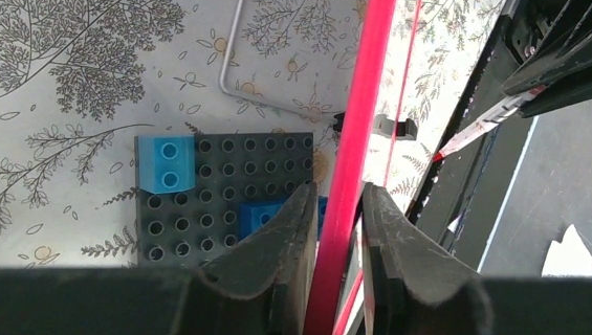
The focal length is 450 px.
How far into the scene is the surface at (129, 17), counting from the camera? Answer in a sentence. In camera coordinates, the surface at (129, 17) has a depth of 28 cm.
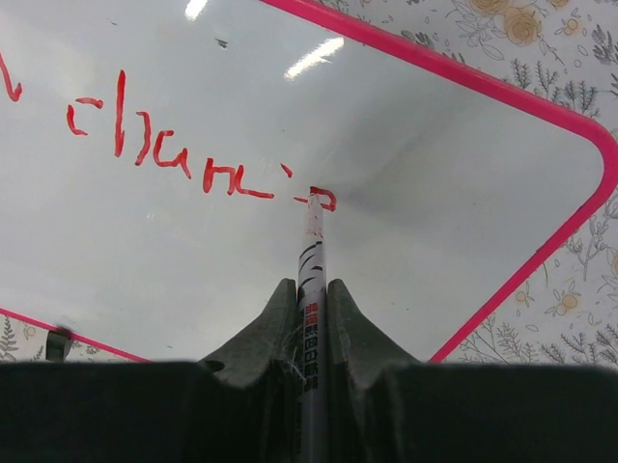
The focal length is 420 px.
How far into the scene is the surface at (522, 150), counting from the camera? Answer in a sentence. In camera coordinates, the surface at (522, 150) has a depth of 16 cm.
